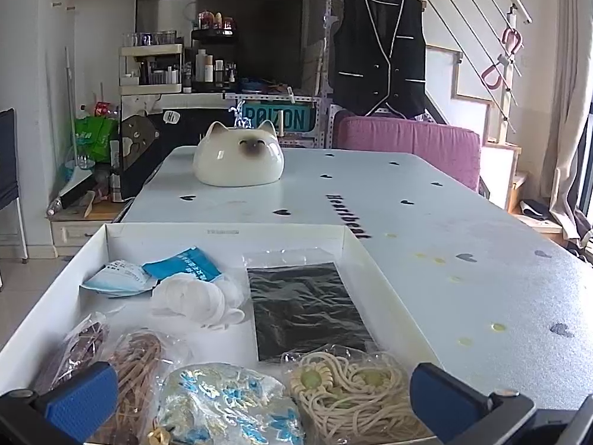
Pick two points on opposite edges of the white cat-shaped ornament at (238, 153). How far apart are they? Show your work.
True size ≈ 16.9 cm
Endpoints: (194, 154), (282, 153)
Apparent size = √((282 − 194)² + (154 − 153)²) = 88 px
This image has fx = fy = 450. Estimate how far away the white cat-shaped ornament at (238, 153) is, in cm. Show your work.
Depth = focal length × true size ÷ apparent size = 450 × 16.9 ÷ 88 = 86.4 cm
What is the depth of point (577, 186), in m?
2.451
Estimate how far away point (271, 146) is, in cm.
82.6
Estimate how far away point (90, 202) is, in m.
2.226
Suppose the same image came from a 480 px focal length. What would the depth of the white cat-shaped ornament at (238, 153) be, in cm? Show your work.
Depth = focal length × true size ÷ apparent size = 480 × 16.9 ÷ 88 = 92.2 cm
